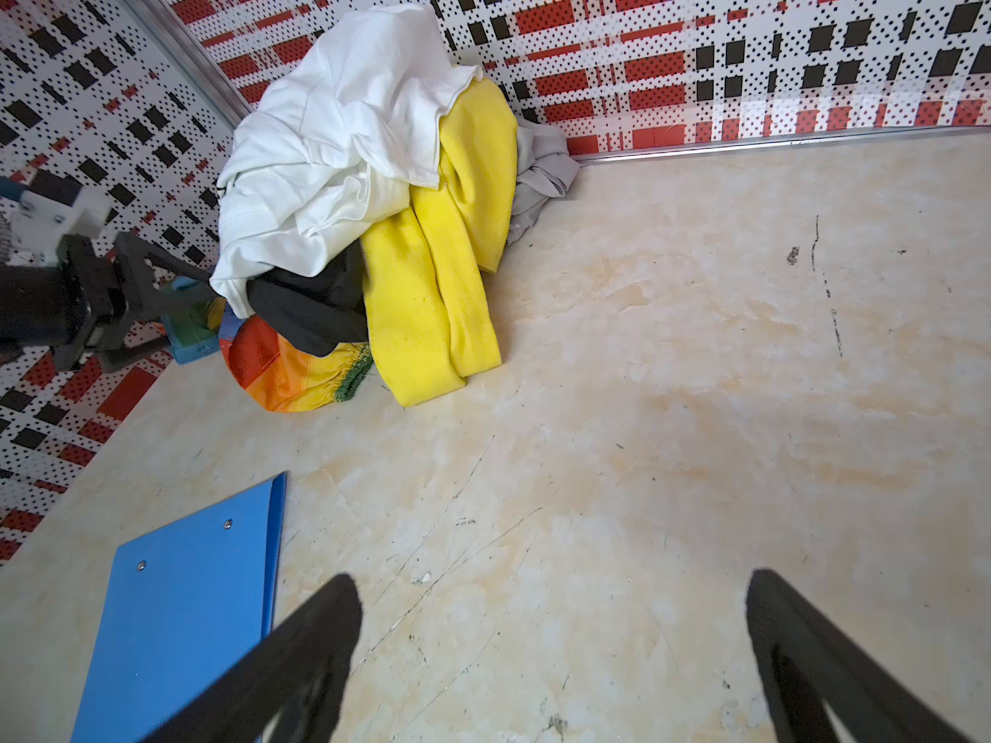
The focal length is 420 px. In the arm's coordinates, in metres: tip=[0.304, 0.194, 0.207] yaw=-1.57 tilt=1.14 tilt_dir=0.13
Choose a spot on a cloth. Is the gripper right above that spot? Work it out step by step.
Cloth: at (337, 140)
Going straight down, the gripper lands at: (642, 664)
Error right in the image: about -0.208 m
Error up in the image: about 0.367 m
Image right, in the arm's axes = (cos(yaw), sin(yaw)) = (cos(-1.57), sin(-1.57)) = (0.001, -1.000)
Image up, in the arm's axes = (-sin(yaw), cos(yaw)) = (1.000, 0.001)
Move = error right * image right + error up * image up = -0.208 * (0.001, -1.000) + 0.367 * (1.000, 0.001) = (0.367, 0.208) m
Target = tip + move = (0.304, 0.194) + (0.367, 0.208) = (0.671, 0.402) m
Distance to move = sqrt(0.367^2 + 0.208^2) = 0.422 m
Lined up (within 0.02 m)? 0.422 >= 0.02, so no
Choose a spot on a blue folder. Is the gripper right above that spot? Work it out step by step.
Blue folder: at (189, 602)
Going straight down, the gripper lands at: (642, 664)
Error right in the image: about -0.361 m
Error up in the image: about 0.049 m
Image right, in the arm's axes = (cos(yaw), sin(yaw)) = (cos(-1.57), sin(-1.57)) = (0.001, -1.000)
Image up, in the arm's axes = (-sin(yaw), cos(yaw)) = (1.000, 0.001)
Move = error right * image right + error up * image up = -0.361 * (0.001, -1.000) + 0.049 * (1.000, 0.001) = (0.049, 0.361) m
Target = tip + move = (0.304, 0.194) + (0.049, 0.361) = (0.353, 0.555) m
Distance to move = sqrt(0.049^2 + 0.361^2) = 0.364 m
Lined up (within 0.02 m)? 0.364 >= 0.02, so no
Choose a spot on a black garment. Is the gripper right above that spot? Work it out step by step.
Black garment: at (313, 308)
Going straight down, the gripper lands at: (642, 664)
Error right in the image: about -0.239 m
Error up in the image: about 0.240 m
Image right, in the arm's axes = (cos(yaw), sin(yaw)) = (cos(-1.57), sin(-1.57)) = (0.001, -1.000)
Image up, in the arm's axes = (-sin(yaw), cos(yaw)) = (1.000, 0.001)
Move = error right * image right + error up * image up = -0.239 * (0.001, -1.000) + 0.240 * (1.000, 0.001) = (0.240, 0.239) m
Target = tip + move = (0.304, 0.194) + (0.240, 0.239) = (0.544, 0.433) m
Distance to move = sqrt(0.240^2 + 0.239^2) = 0.339 m
Lined up (within 0.02 m)? 0.339 >= 0.02, so no
